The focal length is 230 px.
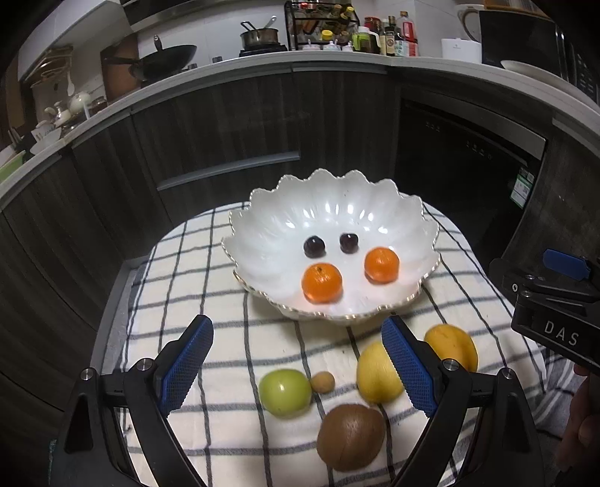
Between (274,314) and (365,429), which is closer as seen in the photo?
(365,429)

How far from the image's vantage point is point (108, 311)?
0.779 m

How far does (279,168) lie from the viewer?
0.842m

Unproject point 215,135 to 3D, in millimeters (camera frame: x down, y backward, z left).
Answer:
(-427, -705, 293)

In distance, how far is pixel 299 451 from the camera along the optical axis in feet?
0.518

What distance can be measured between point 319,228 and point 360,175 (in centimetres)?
12.0

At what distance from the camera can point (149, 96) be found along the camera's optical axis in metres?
0.524

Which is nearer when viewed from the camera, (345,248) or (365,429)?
(365,429)

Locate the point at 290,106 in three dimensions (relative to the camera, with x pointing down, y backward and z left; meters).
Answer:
(-0.516, -0.685, 0.026)

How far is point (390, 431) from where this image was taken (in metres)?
0.162

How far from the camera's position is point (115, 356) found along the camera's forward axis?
678 millimetres

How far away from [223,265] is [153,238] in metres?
0.820

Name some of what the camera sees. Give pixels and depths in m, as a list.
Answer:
- checked cloth (225, 300): 0.297 m
- white bowl (263, 225): 0.356 m
- green apple (285, 392): 0.171 m

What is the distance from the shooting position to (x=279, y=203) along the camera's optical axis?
0.379 m

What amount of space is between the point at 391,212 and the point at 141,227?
3.346 feet

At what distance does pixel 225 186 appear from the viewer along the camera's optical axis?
85.1cm

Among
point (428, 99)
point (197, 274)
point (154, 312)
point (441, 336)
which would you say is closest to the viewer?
point (441, 336)

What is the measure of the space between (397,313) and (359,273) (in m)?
0.076
